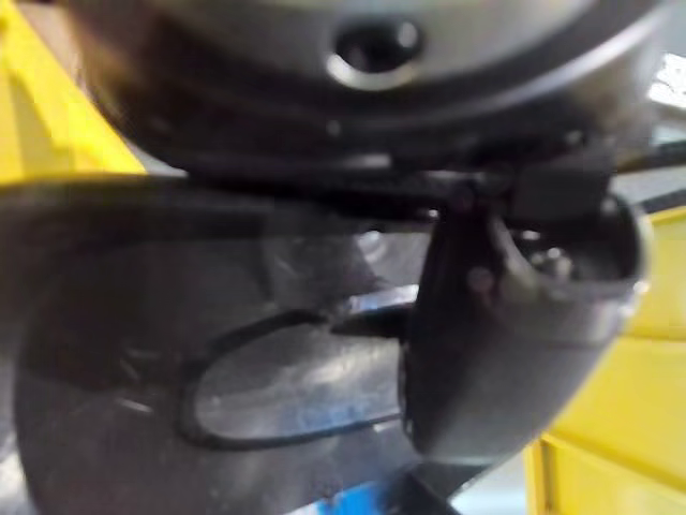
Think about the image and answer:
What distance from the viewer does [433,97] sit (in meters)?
0.080

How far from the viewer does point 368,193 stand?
6.6 cm

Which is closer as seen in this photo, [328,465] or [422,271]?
[422,271]

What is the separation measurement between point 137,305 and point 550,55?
0.344 ft

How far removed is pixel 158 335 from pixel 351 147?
0.208ft

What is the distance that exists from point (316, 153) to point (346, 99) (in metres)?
0.015

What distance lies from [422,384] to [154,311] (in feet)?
0.188

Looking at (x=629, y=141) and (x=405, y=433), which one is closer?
(x=629, y=141)

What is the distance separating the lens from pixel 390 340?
110mm

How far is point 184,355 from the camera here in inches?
2.87

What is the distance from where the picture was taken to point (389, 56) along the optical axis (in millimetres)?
78

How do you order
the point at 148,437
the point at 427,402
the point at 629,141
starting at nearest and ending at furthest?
the point at 629,141
the point at 427,402
the point at 148,437

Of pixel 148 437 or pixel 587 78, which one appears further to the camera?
pixel 148 437

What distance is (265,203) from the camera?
0.061m

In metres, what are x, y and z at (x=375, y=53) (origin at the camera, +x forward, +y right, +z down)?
(0.078, 0.005, -0.054)

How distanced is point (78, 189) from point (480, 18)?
9.4 cm

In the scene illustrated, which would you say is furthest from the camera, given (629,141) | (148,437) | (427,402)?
(148,437)

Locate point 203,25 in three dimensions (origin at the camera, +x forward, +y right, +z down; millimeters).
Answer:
(39, -19, -31)

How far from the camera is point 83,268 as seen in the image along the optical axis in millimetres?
61

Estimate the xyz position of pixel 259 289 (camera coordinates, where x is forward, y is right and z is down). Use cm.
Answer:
(7.2, -2.2, 0.3)

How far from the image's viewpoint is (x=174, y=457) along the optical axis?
0.141m

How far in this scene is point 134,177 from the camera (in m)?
0.060

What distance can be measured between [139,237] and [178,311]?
0.017 meters
